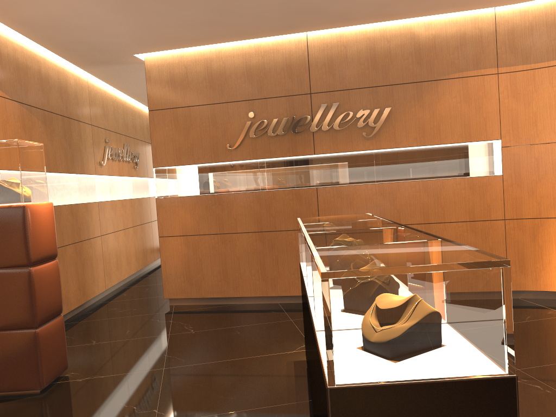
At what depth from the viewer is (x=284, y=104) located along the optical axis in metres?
5.96

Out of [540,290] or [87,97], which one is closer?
[540,290]

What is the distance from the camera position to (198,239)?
247 inches

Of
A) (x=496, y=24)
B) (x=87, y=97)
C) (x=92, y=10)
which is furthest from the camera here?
(x=87, y=97)

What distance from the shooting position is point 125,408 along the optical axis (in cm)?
342

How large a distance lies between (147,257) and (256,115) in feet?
15.7

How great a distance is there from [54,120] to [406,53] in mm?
4368

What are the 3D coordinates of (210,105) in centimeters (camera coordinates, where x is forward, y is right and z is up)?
(614, -86, 132)

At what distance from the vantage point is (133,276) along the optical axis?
8801 millimetres

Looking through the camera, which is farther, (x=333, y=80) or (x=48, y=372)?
(x=333, y=80)

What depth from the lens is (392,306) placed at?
60.3 inches

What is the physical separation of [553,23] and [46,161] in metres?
5.94

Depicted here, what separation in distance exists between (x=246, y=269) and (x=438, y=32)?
12.0 feet

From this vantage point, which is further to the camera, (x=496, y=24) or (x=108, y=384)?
(x=496, y=24)

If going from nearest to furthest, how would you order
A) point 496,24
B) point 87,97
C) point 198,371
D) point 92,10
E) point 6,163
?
1. point 6,163
2. point 198,371
3. point 92,10
4. point 496,24
5. point 87,97

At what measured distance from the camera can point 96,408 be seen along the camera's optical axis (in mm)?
3457

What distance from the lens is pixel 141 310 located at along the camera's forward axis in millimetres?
6307

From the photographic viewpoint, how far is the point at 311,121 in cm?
591

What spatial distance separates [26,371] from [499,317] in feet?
11.8

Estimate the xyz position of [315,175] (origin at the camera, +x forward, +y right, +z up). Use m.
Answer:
(5.94, 0.46, 0.41)

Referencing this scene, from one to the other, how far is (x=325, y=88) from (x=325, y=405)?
473 cm

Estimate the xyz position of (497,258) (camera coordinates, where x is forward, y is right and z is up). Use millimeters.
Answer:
(1549, 705, -162)

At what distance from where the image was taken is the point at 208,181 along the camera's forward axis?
6.21 metres
